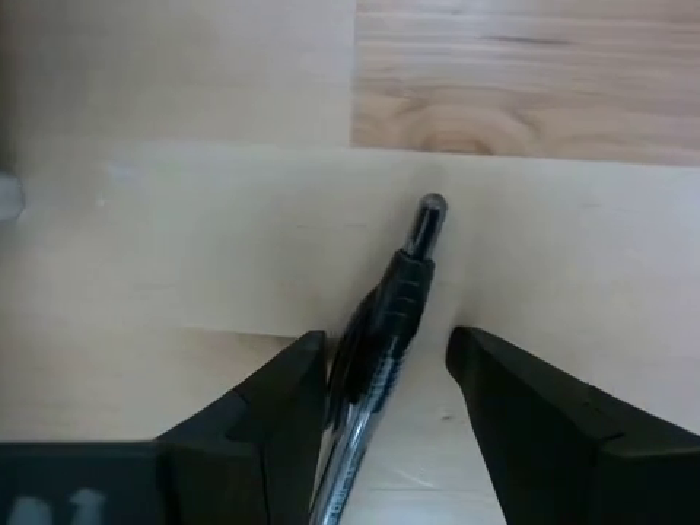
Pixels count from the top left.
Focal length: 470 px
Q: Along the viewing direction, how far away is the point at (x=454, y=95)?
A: 9.5 cm
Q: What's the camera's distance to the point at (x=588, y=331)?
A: 10.7 cm
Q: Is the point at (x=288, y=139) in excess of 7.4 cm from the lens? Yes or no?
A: Yes
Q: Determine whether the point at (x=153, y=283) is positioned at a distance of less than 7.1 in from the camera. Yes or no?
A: Yes
